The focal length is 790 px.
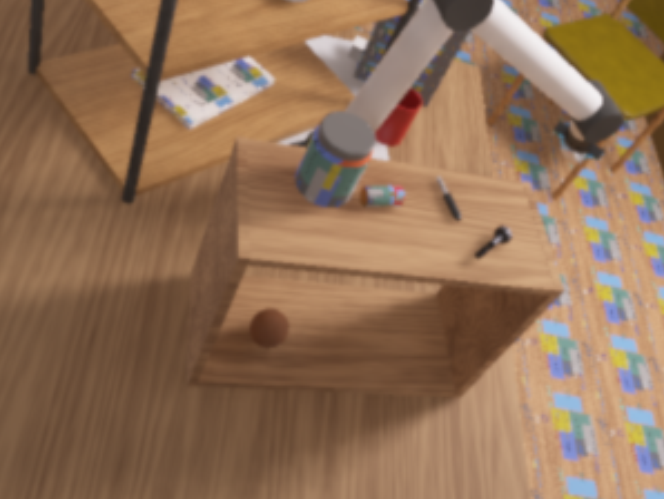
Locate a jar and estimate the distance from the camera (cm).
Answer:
(335, 159), 88.2 cm

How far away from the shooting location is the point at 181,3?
3.777 ft

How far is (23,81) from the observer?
132.8 centimetres

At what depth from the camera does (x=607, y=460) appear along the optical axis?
87.77 inches

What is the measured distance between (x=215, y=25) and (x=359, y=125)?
0.368 m

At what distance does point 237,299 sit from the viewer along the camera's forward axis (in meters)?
1.199

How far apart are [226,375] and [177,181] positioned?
1.176 feet

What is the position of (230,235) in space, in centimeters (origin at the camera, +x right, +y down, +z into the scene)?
(-11.9, -1.7, 93.1)

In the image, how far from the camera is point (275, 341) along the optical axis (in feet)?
3.722

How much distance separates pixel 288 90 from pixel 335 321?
0.502m

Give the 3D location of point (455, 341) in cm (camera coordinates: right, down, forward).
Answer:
(19.5, 14.5, 124.2)

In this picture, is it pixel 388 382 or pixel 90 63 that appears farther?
pixel 90 63

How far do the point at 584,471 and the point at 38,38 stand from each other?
1.761 meters

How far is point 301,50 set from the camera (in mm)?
1577

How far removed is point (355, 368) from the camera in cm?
119.4

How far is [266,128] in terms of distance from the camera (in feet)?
4.653
